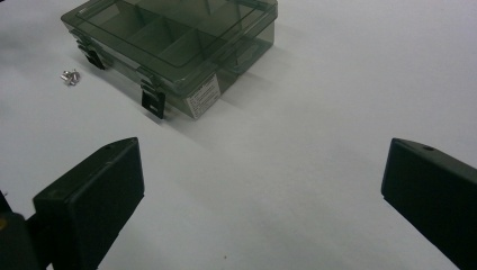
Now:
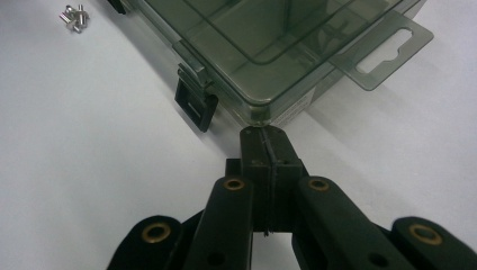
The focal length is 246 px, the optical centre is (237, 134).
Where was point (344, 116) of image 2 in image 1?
[242, 96]
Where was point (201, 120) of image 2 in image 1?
[158, 111]
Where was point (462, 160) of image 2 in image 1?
[305, 104]
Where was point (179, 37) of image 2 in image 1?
[139, 65]
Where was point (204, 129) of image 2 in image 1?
[160, 116]
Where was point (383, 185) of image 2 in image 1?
[265, 124]
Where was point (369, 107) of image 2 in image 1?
[255, 89]
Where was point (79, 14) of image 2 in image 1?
[73, 74]
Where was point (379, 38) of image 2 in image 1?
[241, 50]
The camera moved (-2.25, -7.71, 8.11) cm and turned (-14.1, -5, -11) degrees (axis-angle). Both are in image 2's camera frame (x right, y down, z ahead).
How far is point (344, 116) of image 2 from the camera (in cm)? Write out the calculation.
Match in image 1: (242, 96)
Lens distortion: small
With the camera's turn undone = (242, 96) rotated by (14.1, 5, 11) degrees = (279, 34)
Parallax in y = 34 - 116 = -82 px
Pixels from centre = 34 - 134 = -100 px
Depth = (focal length * move down - pixels from centre * move ahead) / parallax = (246 * (-7.71) - (-100) * 8.11) / (-82) = (-1896.66 - (-811)) / (-82) = -1085.66 / (-82) = 13.2 cm
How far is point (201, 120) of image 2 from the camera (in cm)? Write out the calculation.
Match in image 1: (158, 111)
Lens distortion: small
With the camera's turn undone = (158, 111) rotated by (14.1, 5, 11) degrees = (189, 35)
Parallax in y = 35 - 120 = -85 px
Pixels from centre = 35 - 134 = -99 px
Depth = (focal length * move down - pixels from centre * move ahead) / parallax = (246 * (-7.71) - (-99) * 8.11) / (-85) = (-1896.66 - (-802.89)) / (-85) = -1093.77 / (-85) = 12.9 cm
